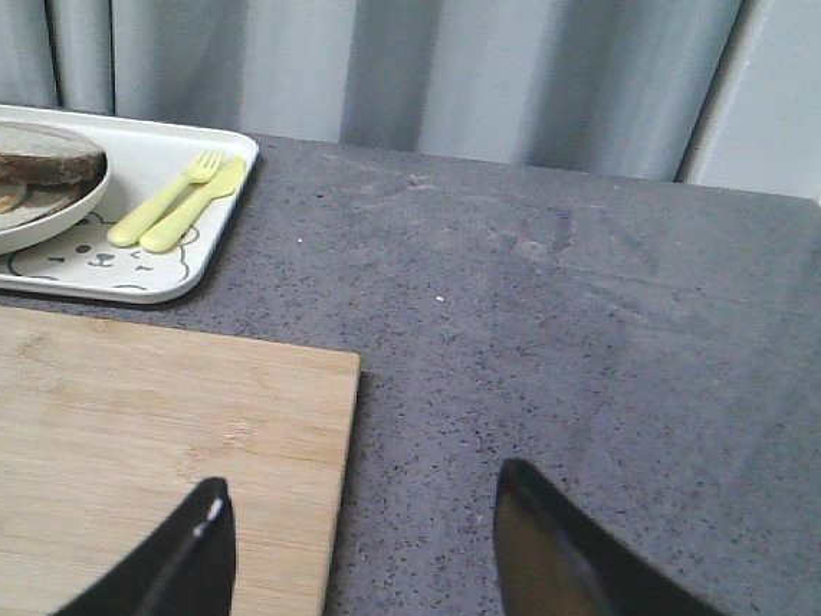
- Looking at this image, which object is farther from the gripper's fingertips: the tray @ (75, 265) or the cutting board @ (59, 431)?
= tray
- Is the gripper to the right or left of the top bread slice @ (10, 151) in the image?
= right
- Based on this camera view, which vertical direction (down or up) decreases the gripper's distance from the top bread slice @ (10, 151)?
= up
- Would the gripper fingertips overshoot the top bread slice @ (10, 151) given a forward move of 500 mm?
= Yes
